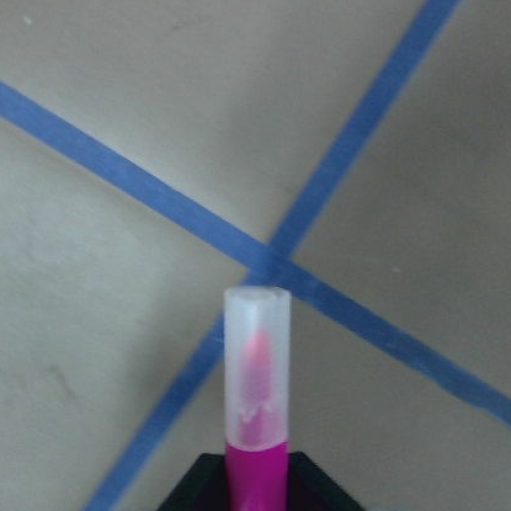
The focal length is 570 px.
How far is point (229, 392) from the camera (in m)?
0.138
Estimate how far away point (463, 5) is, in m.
0.190
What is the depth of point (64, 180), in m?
0.197
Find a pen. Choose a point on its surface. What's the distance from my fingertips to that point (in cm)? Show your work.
Where the fingertips would meet: at (250, 480), depth ≈ 16.0 cm
Pen: at (256, 309), depth ≈ 13.2 cm
Forward = object depth - fingertip depth = 13.2 - 16.0 = -2.8 cm
Right of the fingertips ≈ -0.1 cm
Down from the fingertips ≈ -5.0 cm
Distance = √(forward² + right² + down²) = √((-2.8)² + (-0.1)² + (-5.0)²) = 5.7 cm
